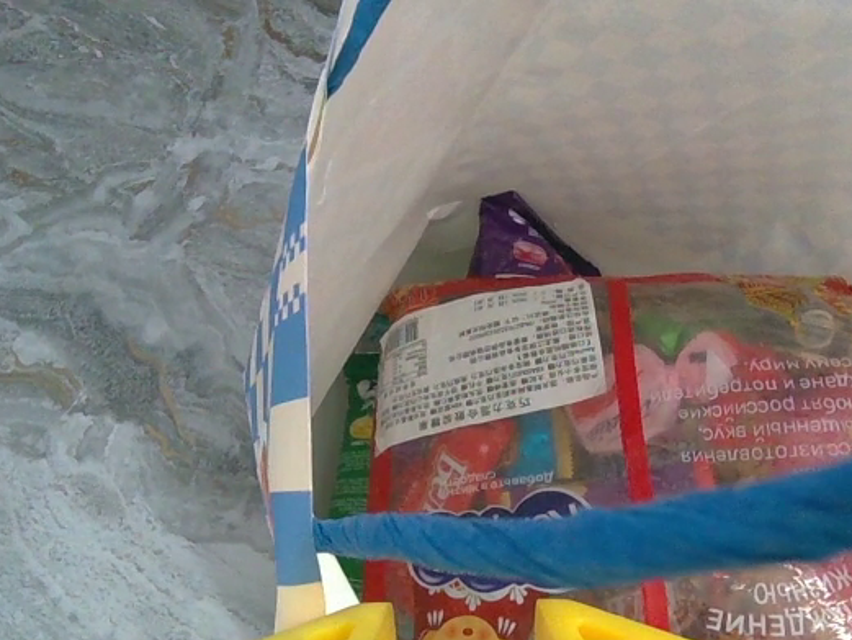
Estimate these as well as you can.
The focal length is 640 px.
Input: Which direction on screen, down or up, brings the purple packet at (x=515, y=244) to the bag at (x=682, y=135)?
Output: up
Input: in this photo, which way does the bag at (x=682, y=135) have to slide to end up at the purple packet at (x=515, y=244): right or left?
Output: left
